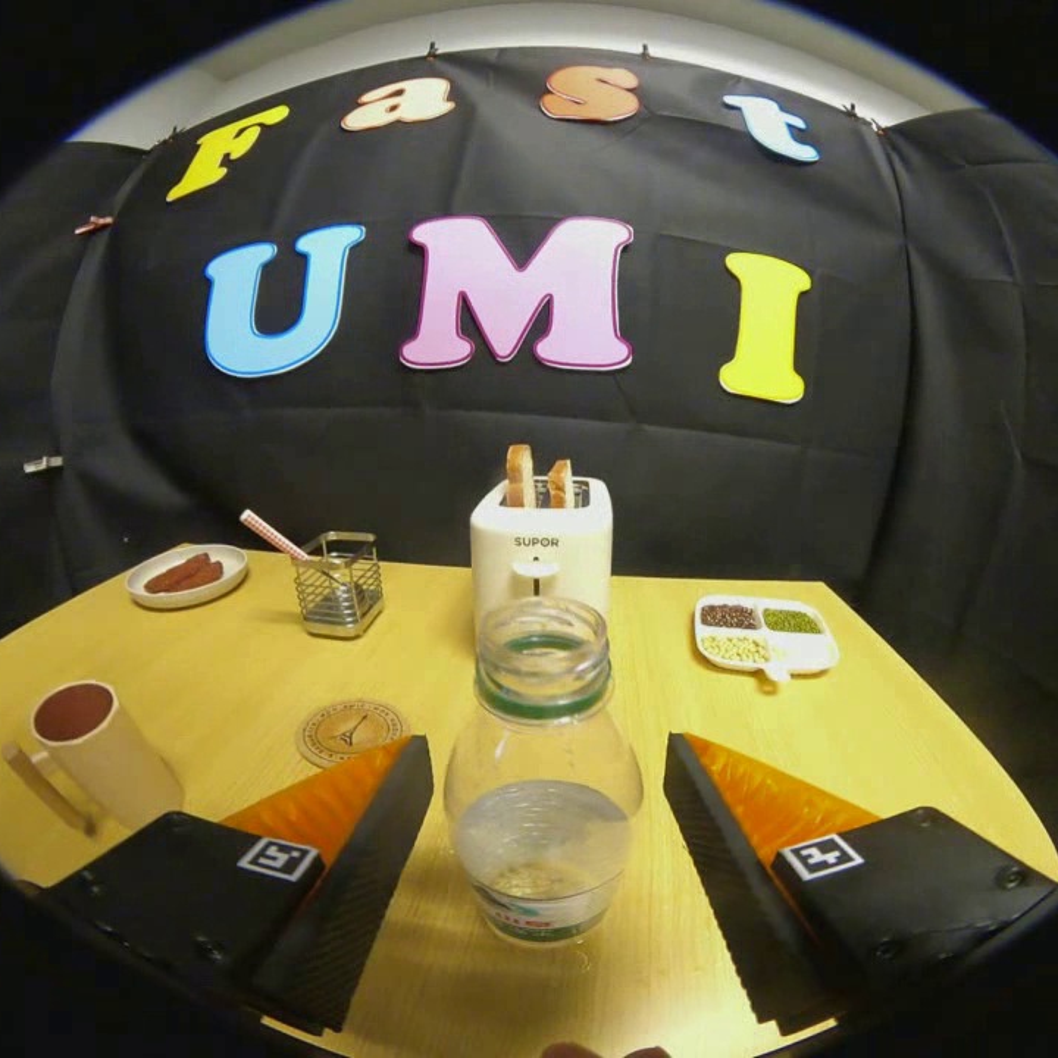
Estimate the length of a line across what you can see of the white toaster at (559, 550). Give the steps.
Real size ≈ 11.0 cm
Opposite edges: (472, 554), (610, 548)
Size in the image = sqrt((610 - 472)^2 + (554 - 548)^2) = 138 px
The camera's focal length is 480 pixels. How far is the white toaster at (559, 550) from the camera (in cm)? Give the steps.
Depth = focal length * real size / size in the image = 480 * 11.0 / 138 = 38.3 cm
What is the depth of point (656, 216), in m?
0.560
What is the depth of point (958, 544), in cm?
61.8
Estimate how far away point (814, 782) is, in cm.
25.6
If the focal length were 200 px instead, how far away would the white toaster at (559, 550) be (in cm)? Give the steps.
Depth = focal length * real size / size in the image = 200 * 11.0 / 138 = 15.9 cm
